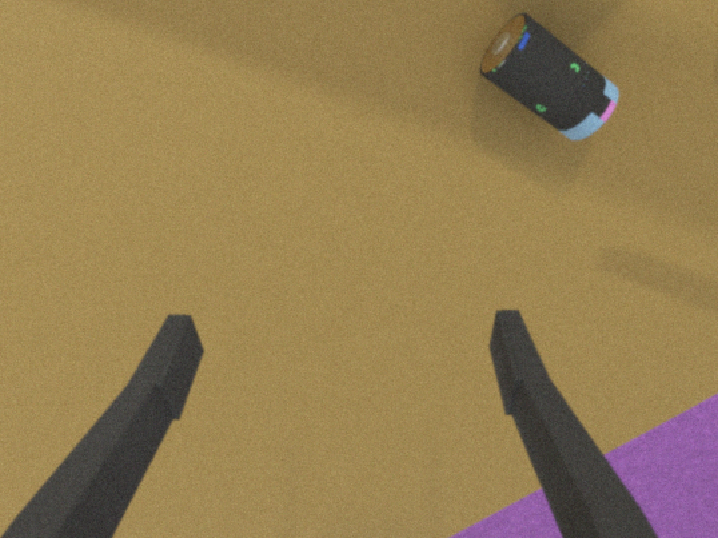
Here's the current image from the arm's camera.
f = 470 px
If I'm looking through this camera, how far away is the battery seen at (549, 78) in inches? No need to be exact. Say it as you would aloud.
Answer:
seven inches
am i right that the point at (635, 426) is further from camera than the point at (74, 151)
True or false?
Answer:
true
Of the point at (348, 383) and the point at (56, 110), which lies nearer to the camera?
Answer:
the point at (56, 110)
how far behind the point at (123, 3), depth-wise, is the point at (160, 244) in inches? No need to be exact. Say it as you would aloud.
Answer:
three inches
distance from camera to the point at (681, 219) in inches? No need to be exact. Say it as you would aloud.
Answer:
nine inches
